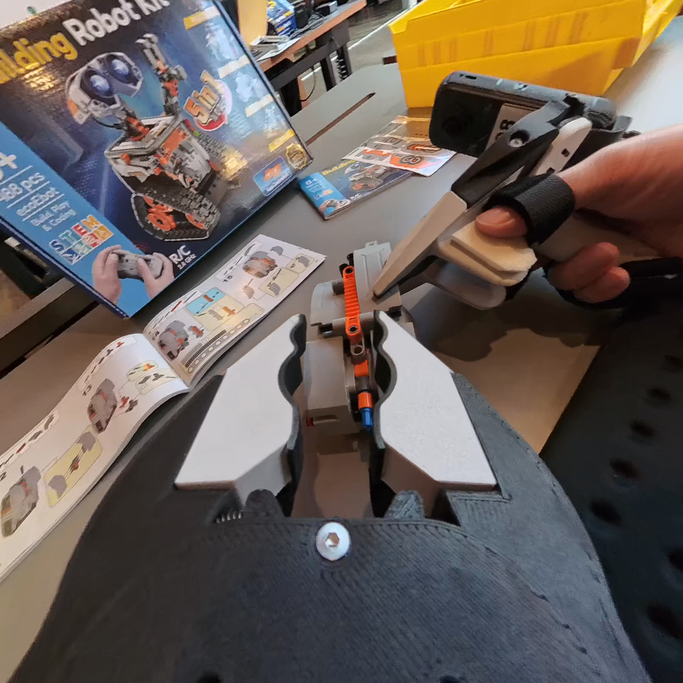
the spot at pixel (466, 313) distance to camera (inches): 8.5
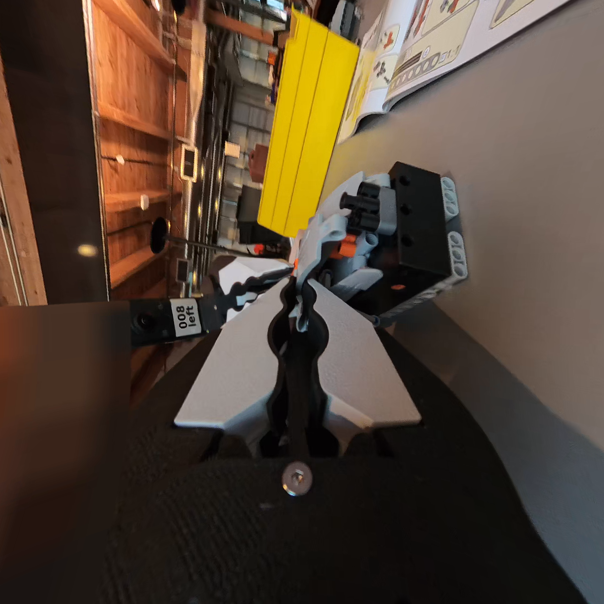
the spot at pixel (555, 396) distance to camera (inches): 2.8
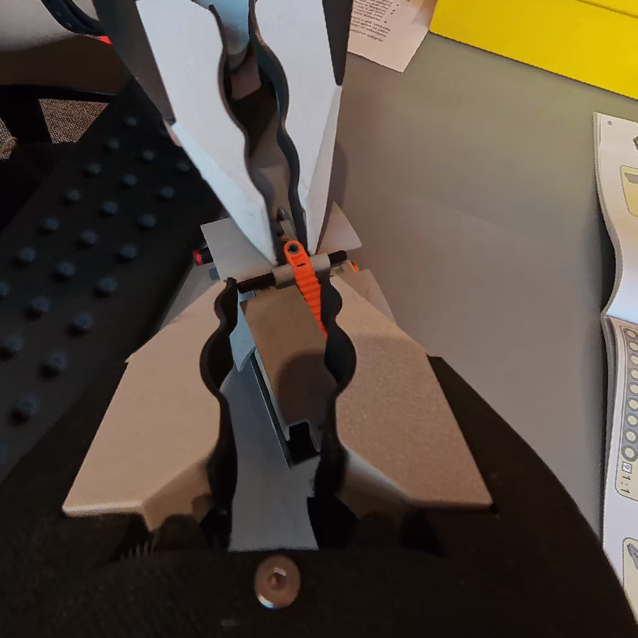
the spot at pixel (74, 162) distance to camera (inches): 8.3
